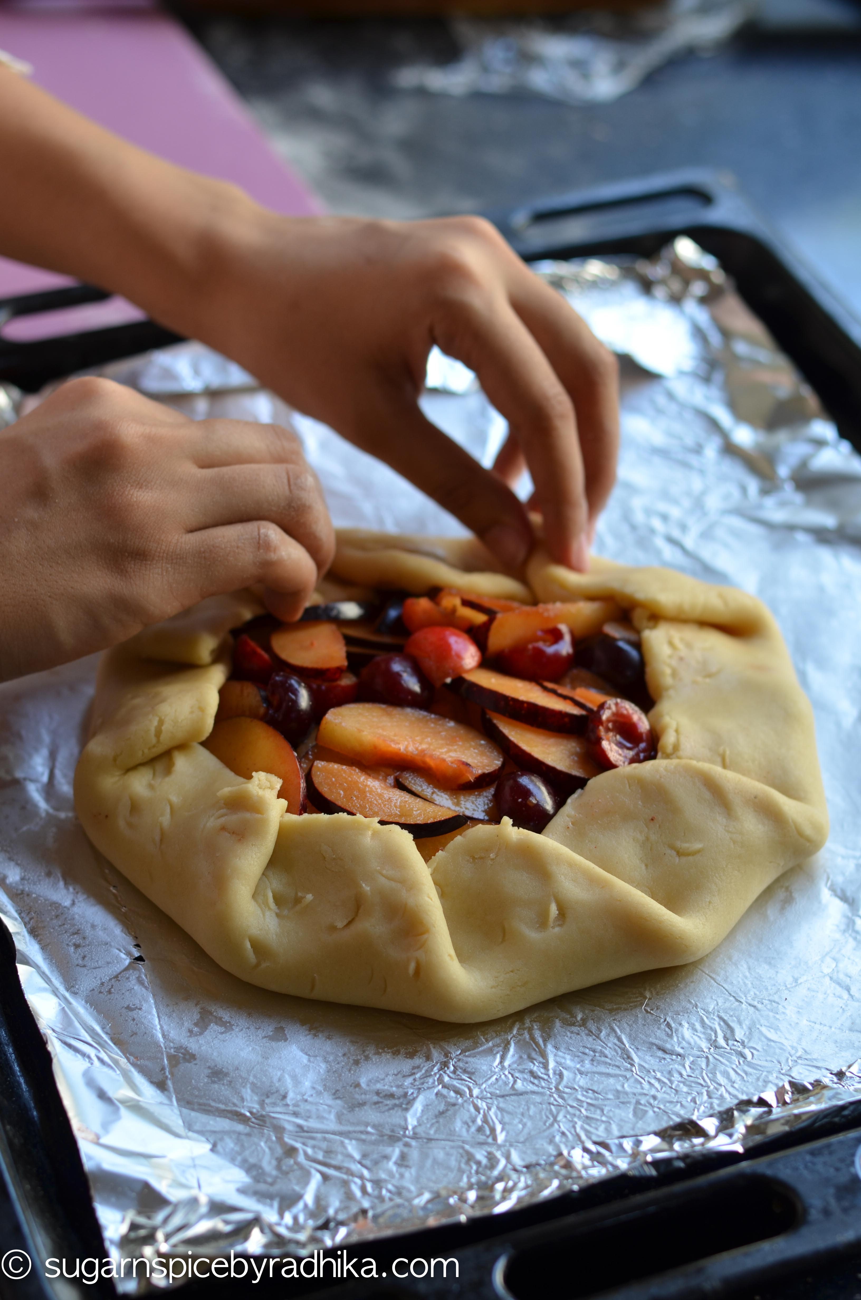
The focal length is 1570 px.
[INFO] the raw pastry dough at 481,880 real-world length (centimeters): 19.8
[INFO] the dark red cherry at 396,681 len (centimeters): 2.2
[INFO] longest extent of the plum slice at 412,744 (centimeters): 5.2
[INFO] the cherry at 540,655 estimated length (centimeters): 2.3
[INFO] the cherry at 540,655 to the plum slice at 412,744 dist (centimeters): 5.3
